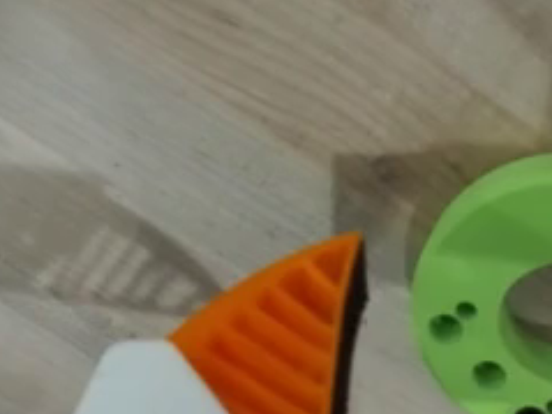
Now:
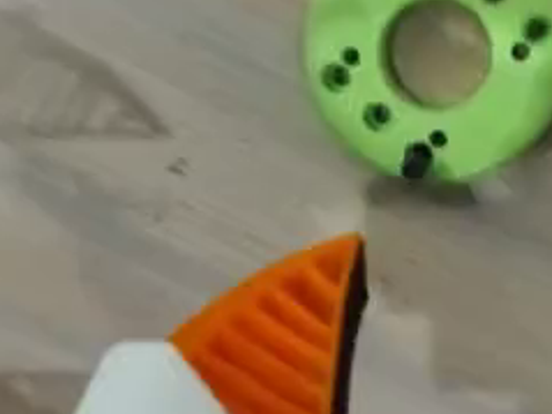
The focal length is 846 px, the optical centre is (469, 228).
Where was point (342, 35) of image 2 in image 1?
[459, 281]
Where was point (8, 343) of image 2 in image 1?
out of view
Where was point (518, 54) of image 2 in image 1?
out of view
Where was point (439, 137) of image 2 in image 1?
out of view
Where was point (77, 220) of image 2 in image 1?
hidden
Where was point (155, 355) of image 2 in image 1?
on the gripper
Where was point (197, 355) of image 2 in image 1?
on the gripper
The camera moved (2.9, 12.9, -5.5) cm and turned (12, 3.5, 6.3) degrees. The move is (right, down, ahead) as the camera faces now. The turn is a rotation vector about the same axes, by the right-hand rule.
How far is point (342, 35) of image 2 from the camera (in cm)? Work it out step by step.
In image 1: (459, 281)
Lens distortion: small
With the camera's turn undone = (459, 281) rotated by (-12, -3.5, -6.3) degrees = (422, 468)
Disparity in y = 468 − 35 = 433 px
Pixels from centre = 468 − 228 = 240 px
Depth = (focal length × move down − pixels from centre × move ahead) ÷ disparity = (846 × 12.9 − 240 × (-5.5)) ÷ 433 = (10913.4 − (-1320)) ÷ 433 = 12233.4 ÷ 433 = 28.3 cm
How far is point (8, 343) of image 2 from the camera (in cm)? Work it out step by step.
In image 1: out of view, so can't triangulate
Depth ≈ 33.3 cm
